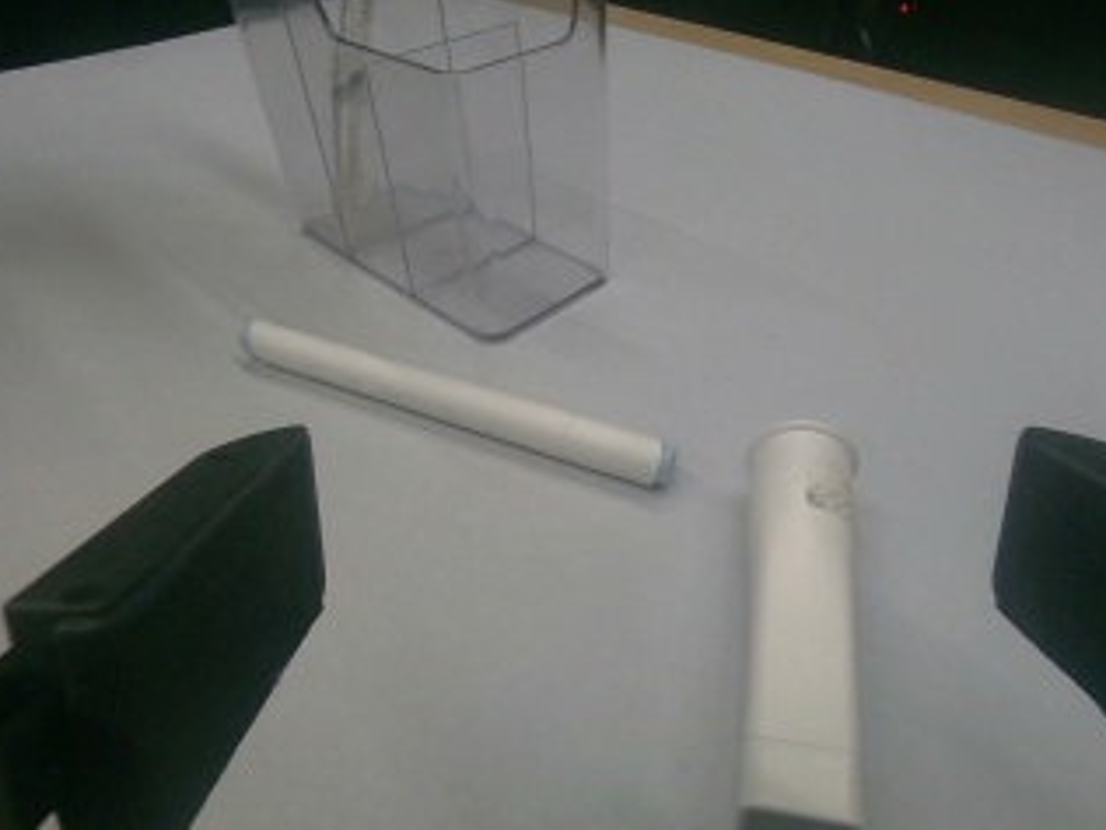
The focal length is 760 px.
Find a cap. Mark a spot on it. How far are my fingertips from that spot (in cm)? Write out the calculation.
Where the fingertips would meet: pixel (637, 453), depth ≈ 11.2 cm
Cap: pixel (799, 621), depth ≈ 14.5 cm
Ahead = object depth - fingertip depth = 14.5 - 11.2 = 3.3 cm
Right of the fingertips ≈ 3.4 cm
Down from the fingertips ≈ 3.4 cm
Straight-line distance = sqrt(ahead^2 + right^2 + down^2) = sqrt(3.3^2 + 3.4^2 + 3.4^2) = 5.8 cm
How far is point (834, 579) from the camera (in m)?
0.15
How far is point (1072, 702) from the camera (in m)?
0.15
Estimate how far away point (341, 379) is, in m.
0.23
